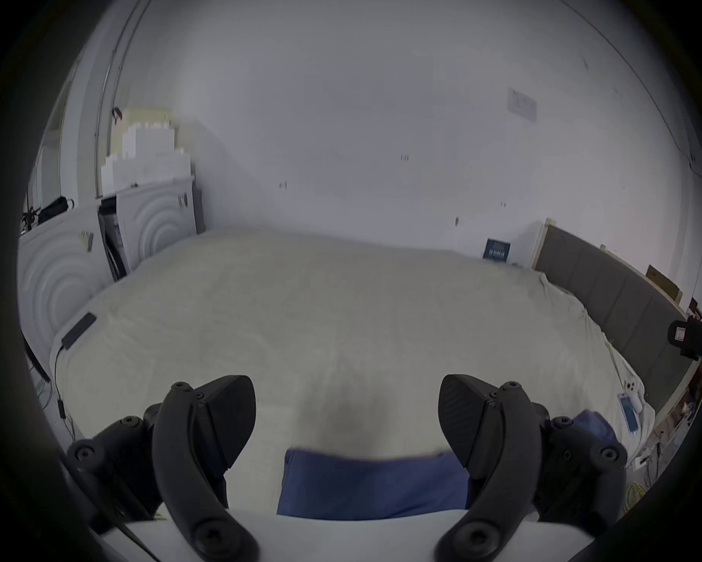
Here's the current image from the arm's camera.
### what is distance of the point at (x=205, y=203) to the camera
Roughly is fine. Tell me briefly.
120cm from the camera.

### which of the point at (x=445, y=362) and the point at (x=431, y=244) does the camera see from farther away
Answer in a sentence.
It would be the point at (x=431, y=244).

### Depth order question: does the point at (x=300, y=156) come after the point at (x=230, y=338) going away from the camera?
Yes.

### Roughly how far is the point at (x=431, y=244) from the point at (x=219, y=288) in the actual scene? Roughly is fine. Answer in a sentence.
That's roughly 106cm.

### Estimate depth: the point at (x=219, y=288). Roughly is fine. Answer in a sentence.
The point at (x=219, y=288) sits about 59cm away.

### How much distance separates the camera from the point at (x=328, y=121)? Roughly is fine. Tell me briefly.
About 92cm from the camera.

